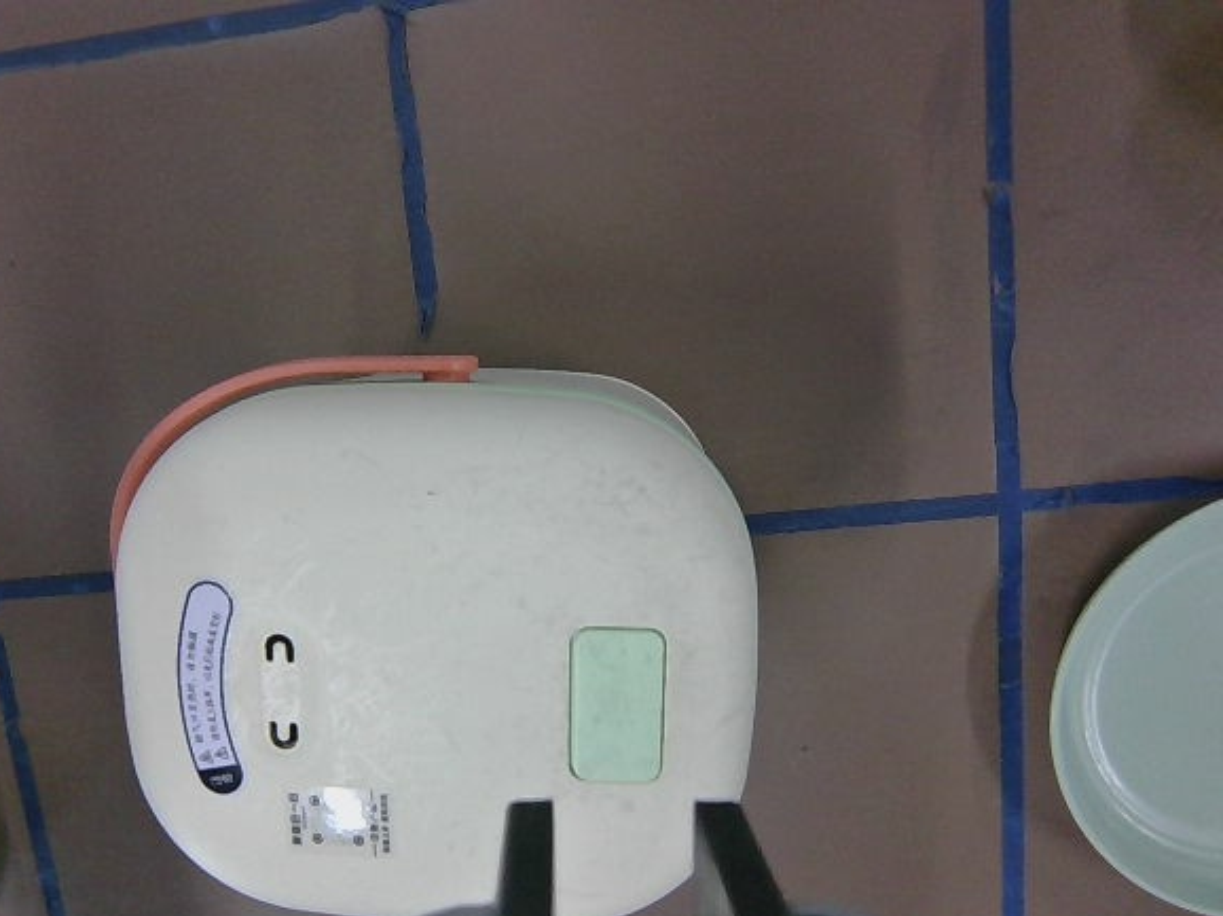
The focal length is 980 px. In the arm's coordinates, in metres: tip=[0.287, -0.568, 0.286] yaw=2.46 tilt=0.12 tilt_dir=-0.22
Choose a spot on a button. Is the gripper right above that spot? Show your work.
Button: pixel (618, 665)
Where the gripper would land: (639, 669)
Offset right in the image ≈ -0.005 m
Offset up in the image ≈ 0.001 m
Image right, in the arm's axes = (cos(yaw), sin(yaw)) = (cos(2.46), sin(2.46)) = (-0.777, 0.630)
Image up, in the arm's axes = (-sin(yaw), cos(yaw)) = (-0.630, -0.777)
Move = offset right × image right + offset up × image up = -0.005 × (-0.777, 0.630) + 0.001 × (-0.630, -0.777) = (0.003, -0.004) m
Target = tip + move = (0.287, -0.568) + (0.003, -0.004) = (0.290, -0.572) m
Distance to move = √(0.003² + (-0.004)²) = 0.005 m
Lined up (within 0.02 m)? 0.005 < 0.02, so yes
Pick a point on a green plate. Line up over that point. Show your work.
Green plate: pixel (1135, 724)
Where the gripper would land: (639, 669)
Offset right in the image ≈ 0.214 m
Offset up in the image ≈ -0.079 m
Image right, in the arm's axes = (cos(yaw), sin(yaw)) = (cos(2.46), sin(2.46)) = (-0.777, 0.630)
Image up, in the arm's axes = (-sin(yaw), cos(yaw)) = (-0.630, -0.777)
Move = offset right × image right + offset up × image up = 0.214 × (-0.777, 0.630) + (-0.079) × (-0.630, -0.777) = (-0.117, 0.196) m
Target = tip + move = (0.287, -0.568) + (-0.117, 0.196) = (0.170, -0.372) m
Distance to move = √((-0.117)² + 0.196²) = 0.228 m
Lined up already (within 0.02 m)? 0.228 ≥ 0.02, so no
